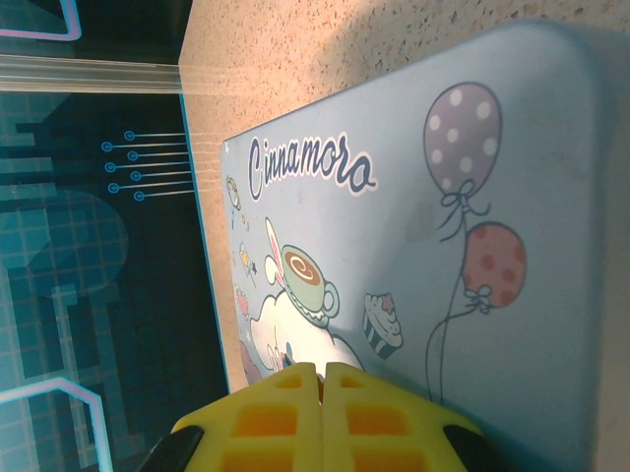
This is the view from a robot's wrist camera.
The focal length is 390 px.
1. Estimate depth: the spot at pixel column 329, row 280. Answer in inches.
Looks like 4.0 in.
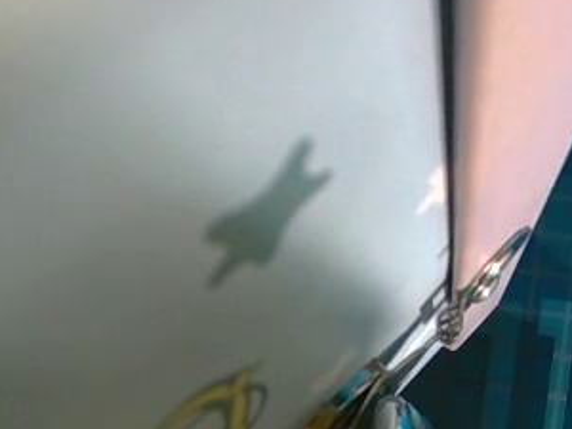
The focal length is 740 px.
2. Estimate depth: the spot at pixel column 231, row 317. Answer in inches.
Looks like 2.4 in.
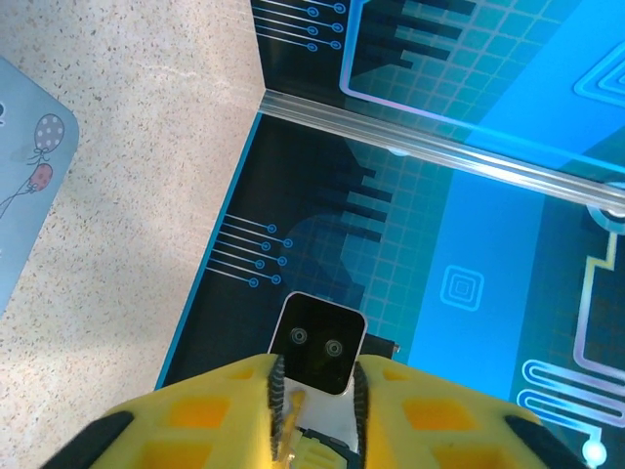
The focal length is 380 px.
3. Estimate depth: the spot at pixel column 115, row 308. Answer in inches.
Looks like 16.5 in.
